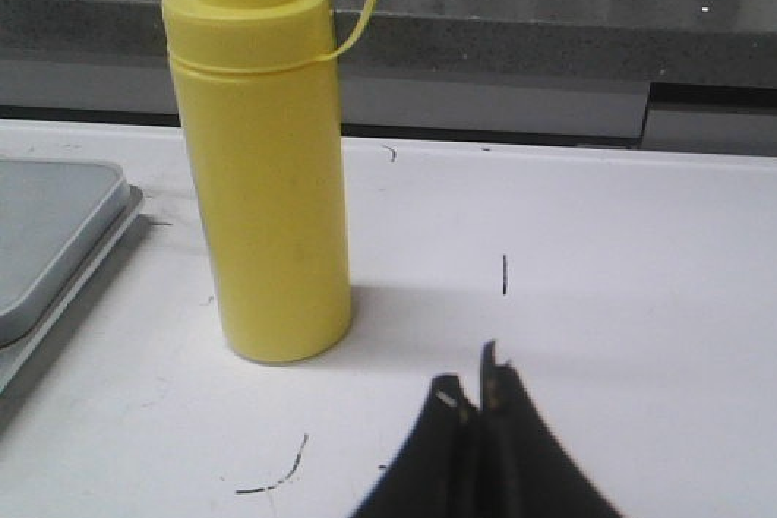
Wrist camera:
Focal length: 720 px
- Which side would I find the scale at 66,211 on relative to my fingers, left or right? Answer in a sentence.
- For alignment with the scale at 66,211, the direction of travel is left.
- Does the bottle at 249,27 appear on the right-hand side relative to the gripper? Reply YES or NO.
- NO.
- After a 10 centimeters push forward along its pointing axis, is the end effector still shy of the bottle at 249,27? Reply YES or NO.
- YES.
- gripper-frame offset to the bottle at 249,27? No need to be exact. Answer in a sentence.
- It's 8 centimeters to the left, 5 centimeters up and 16 centimeters forward in the gripper's frame.
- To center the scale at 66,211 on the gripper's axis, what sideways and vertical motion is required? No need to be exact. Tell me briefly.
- You'd move 21 centimeters to the left and 5 centimeters down.
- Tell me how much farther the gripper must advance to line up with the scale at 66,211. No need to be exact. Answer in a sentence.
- Counting only the direction the gripper points, the scale at 66,211 is ahead of the jaw tips by 25 centimeters.
